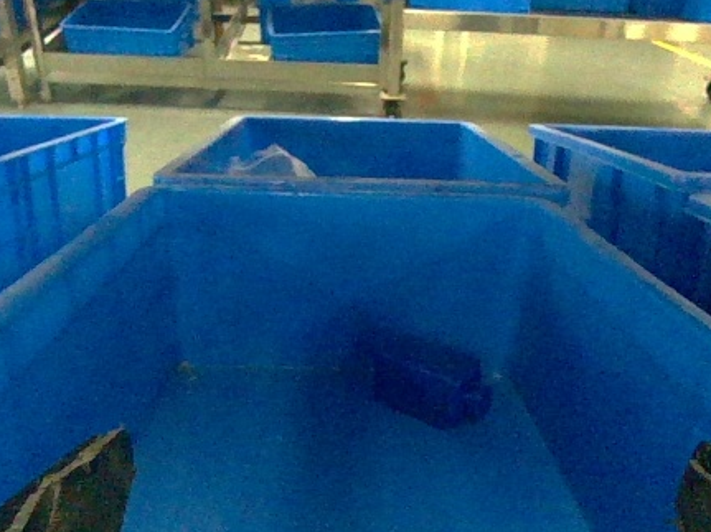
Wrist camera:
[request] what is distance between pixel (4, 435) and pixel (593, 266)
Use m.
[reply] My estimate is 0.323 meters.
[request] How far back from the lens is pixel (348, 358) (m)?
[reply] The camera is 0.558 meters from pixel (348, 358).
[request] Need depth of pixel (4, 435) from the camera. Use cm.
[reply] 27.2 centimeters or so.
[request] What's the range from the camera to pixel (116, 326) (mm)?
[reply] Its depth is about 413 millimeters.
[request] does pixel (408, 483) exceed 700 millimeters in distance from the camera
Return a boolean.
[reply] false
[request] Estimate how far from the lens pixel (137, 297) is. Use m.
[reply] Close to 0.455 meters.
